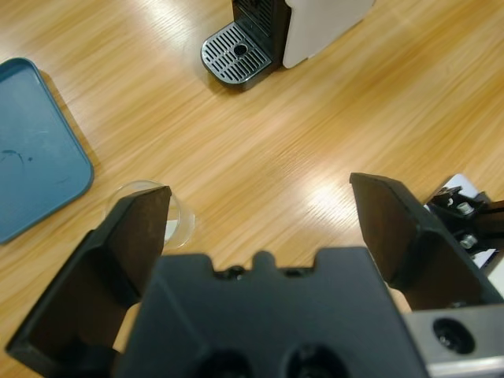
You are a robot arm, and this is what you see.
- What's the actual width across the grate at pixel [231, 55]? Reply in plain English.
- Looks like 8.1 cm.
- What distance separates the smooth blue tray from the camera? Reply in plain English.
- Maybe 30.3 cm.
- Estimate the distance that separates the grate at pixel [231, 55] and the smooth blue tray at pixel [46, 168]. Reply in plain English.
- 28.9 cm or so.
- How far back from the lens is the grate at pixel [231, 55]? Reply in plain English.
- Around 31.8 cm.
